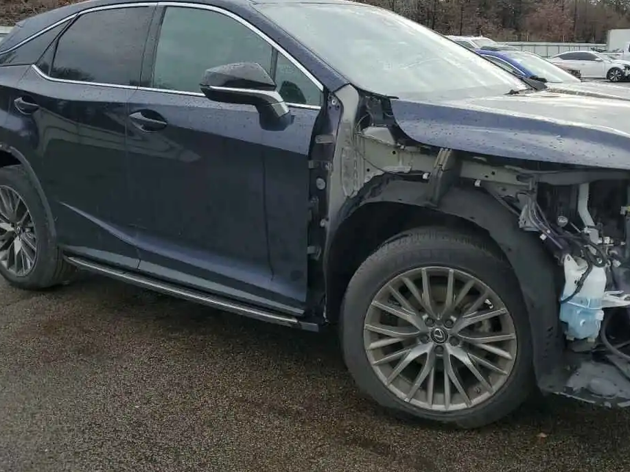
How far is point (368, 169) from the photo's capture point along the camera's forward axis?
9.55ft

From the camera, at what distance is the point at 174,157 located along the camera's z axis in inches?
137

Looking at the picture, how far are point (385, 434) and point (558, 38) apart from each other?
221 feet

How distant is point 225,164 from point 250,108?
0.29 m

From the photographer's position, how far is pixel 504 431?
289 centimetres

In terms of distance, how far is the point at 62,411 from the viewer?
3252 mm

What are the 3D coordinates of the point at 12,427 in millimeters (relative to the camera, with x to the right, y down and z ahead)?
(-1301, 825, 3141)

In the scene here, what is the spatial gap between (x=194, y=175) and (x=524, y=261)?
1.65 m

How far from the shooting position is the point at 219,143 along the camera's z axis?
329 centimetres

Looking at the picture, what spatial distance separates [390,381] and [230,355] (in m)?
1.11

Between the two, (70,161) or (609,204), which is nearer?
(609,204)

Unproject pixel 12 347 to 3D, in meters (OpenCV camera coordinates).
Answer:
(-1.66, 0.61, 4.00)

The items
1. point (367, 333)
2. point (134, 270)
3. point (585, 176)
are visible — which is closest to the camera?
point (585, 176)

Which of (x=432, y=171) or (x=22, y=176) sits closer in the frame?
(x=432, y=171)

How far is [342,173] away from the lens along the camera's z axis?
116 inches

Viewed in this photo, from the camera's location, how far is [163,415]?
318 cm

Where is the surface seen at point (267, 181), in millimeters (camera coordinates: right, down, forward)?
(-207, -243, 3141)

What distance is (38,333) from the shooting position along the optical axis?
4178 millimetres

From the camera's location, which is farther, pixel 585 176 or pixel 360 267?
pixel 360 267

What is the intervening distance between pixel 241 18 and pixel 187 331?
179 centimetres

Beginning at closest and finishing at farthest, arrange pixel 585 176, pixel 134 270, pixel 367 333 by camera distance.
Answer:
pixel 585 176
pixel 367 333
pixel 134 270

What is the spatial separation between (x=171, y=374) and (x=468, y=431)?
4.96 feet

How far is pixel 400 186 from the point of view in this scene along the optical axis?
2.85 metres
